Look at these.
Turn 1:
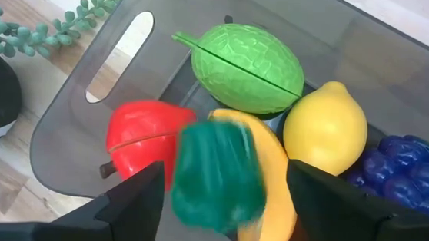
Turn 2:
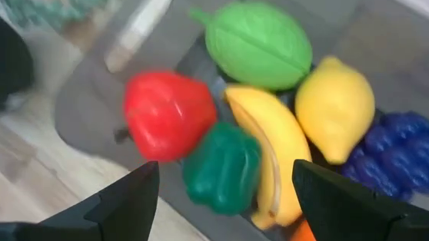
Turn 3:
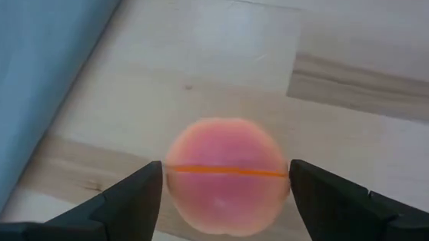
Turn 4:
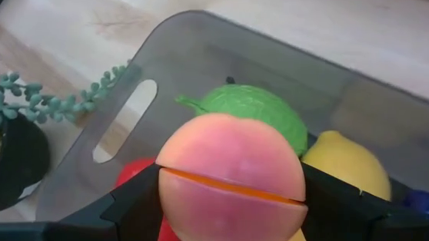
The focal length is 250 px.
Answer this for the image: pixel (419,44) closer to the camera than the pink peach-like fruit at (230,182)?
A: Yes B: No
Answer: B
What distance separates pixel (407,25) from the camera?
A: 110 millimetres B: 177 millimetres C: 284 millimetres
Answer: B
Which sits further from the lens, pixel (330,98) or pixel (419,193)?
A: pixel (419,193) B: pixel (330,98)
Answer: B
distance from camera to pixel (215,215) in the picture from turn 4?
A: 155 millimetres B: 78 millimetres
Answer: B
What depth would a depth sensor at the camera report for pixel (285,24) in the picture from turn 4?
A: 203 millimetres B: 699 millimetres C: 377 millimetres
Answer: A
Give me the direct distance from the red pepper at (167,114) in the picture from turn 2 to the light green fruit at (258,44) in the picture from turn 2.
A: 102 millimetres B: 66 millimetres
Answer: B
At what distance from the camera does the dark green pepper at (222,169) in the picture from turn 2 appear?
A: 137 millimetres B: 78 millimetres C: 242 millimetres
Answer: A
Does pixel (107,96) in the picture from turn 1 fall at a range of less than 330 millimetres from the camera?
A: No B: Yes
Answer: B
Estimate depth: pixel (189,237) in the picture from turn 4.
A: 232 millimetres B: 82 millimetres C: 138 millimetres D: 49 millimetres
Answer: B
